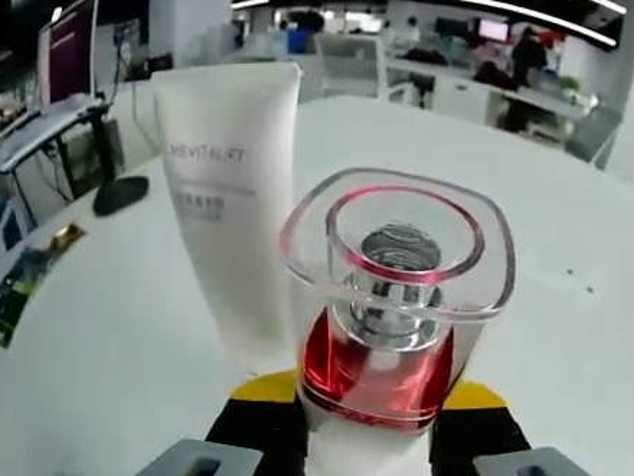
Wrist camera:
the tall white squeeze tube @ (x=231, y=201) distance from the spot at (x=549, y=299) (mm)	301
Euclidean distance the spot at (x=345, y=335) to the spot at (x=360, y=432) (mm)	33
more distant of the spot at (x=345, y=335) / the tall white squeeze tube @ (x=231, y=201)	tall white squeeze tube @ (x=231, y=201)
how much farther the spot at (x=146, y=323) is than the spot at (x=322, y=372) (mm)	154
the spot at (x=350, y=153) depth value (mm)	505
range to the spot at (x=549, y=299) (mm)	235
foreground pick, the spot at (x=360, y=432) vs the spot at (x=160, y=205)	spot at (x=360, y=432)
